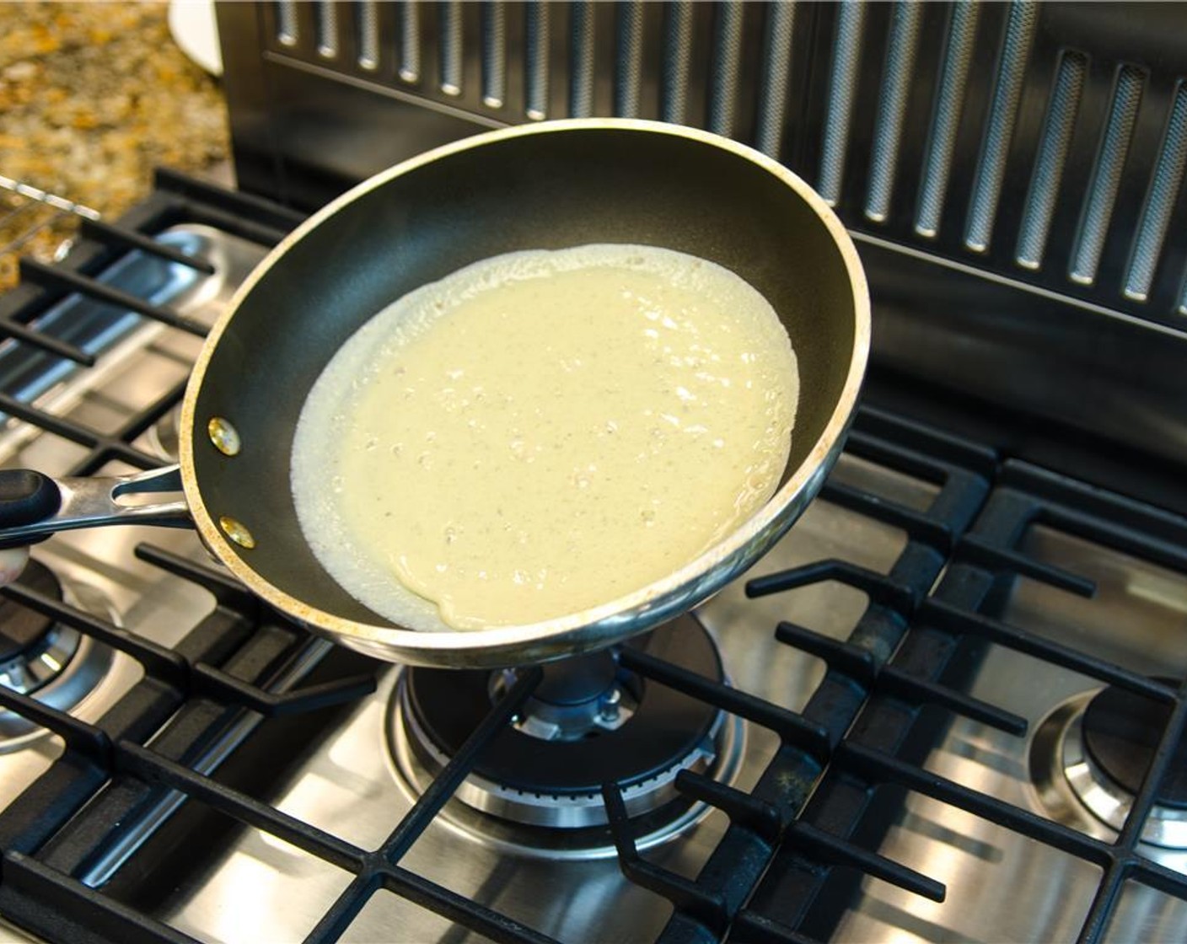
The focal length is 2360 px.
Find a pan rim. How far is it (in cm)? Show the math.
Pixel: (607, 613)
Edges: (241, 580), (867, 328)
Size in the image = √((867 − 241)² + (580 − 328)²) = 675 px
Actual size ≈ 22.9 cm
Depth = focal length × actual size / size in the image = 2360 × 22.9 / 675 = 80.1 cm
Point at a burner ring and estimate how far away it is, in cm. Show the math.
Pixel: (583, 757)
Edges: (415, 737), (718, 711)
Size in the image = √((718 − 415)² + (737 − 711)²) = 304 px
Actual size ≈ 12.1 cm
Depth = focal length × actual size / size in the image = 2360 × 12.1 / 304 = 93.9 cm
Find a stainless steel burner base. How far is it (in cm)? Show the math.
Pixel: (555, 812)
Edges: (403, 791), (730, 780)
Size in the image = √((730 − 403)² + (791 − 780)²) = 327 px
Actual size ≈ 12.8 cm
Depth = focal length × actual size / size in the image = 2360 × 12.8 / 327 = 92.4 cm
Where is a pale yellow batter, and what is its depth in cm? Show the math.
Pixel: (541, 433)
Edges: (299, 516), (791, 348)
Size in the image = √((791 − 299)² + (516 − 348)²) = 520 px
Actual size ≈ 20.0 cm
Depth = focal length × actual size / size in the image = 2360 × 20.0 / 520 = 90.8 cm
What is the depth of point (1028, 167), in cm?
96.5
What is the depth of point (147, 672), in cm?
94.4
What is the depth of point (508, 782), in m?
0.916
